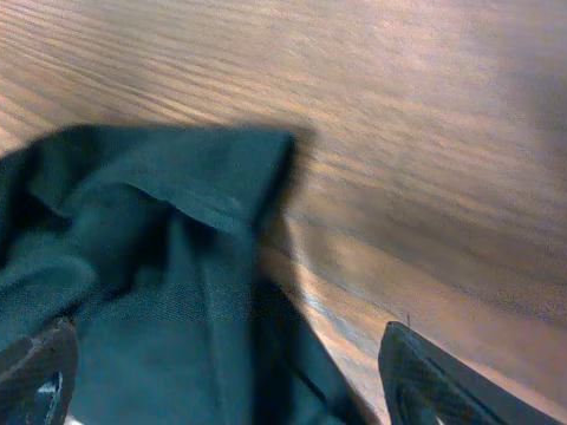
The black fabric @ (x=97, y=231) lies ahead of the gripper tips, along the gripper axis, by 8.8 centimeters.
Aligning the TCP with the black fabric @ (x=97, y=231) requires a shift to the left.
